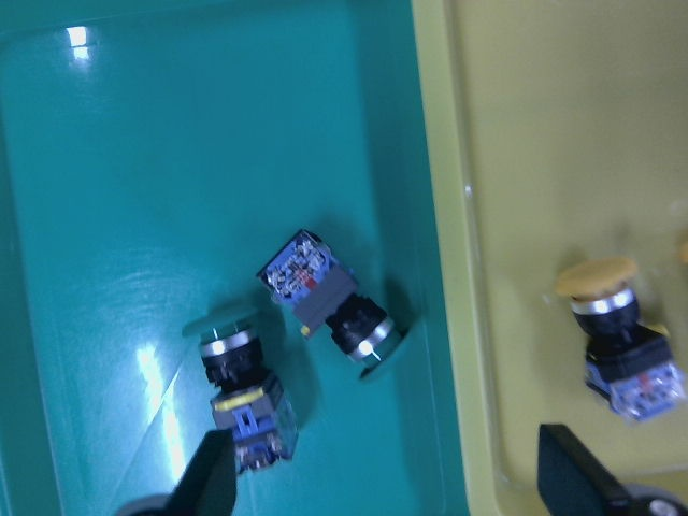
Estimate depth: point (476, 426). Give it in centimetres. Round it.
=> approx. 24cm
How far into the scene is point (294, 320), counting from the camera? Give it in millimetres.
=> approx. 267mm
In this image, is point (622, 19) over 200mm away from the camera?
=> yep
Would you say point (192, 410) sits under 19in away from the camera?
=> yep
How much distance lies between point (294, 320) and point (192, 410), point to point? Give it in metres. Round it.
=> approx. 0.07m
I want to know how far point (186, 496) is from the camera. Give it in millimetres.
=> approx. 111mm
